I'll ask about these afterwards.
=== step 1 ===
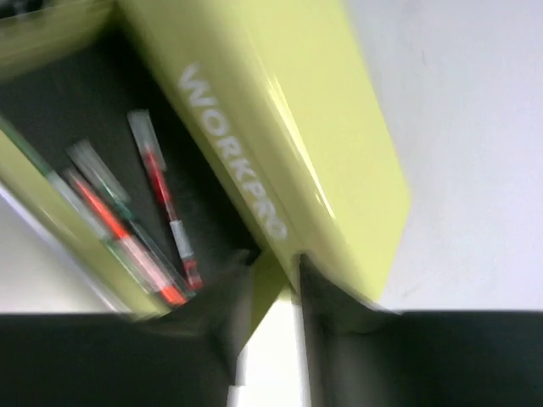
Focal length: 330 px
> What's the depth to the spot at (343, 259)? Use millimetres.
Estimated at 223 mm.
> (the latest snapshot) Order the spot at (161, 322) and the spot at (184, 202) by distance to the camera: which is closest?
The spot at (161, 322) sits closer.
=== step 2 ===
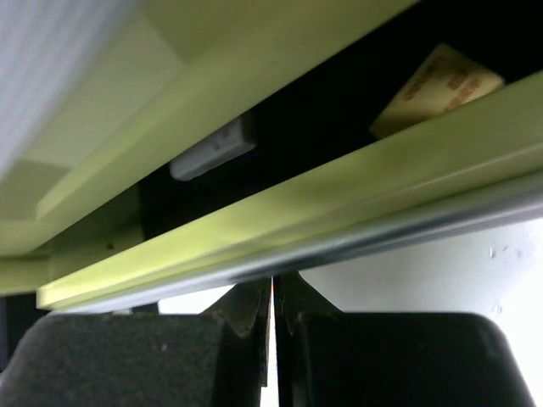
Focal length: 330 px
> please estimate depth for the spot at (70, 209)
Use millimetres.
The spot at (70, 209) sits about 130 mm away.
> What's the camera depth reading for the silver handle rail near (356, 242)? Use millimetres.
73 mm or so.
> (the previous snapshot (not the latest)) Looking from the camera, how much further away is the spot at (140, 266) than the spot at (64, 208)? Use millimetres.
My estimate is 76 mm.
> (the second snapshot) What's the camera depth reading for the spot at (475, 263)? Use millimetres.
Somewhere near 115 mm.
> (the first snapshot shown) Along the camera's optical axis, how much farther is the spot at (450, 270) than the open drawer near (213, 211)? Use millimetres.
The gap is 177 mm.
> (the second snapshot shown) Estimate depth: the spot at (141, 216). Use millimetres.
Maybe 195 mm.
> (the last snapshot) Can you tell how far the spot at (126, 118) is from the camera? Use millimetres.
It's roughly 89 mm from the lens.
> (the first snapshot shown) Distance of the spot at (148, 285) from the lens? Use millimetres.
The camera is 237 mm from the spot at (148, 285).
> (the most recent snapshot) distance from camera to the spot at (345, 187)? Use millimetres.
Depth: 73 mm.
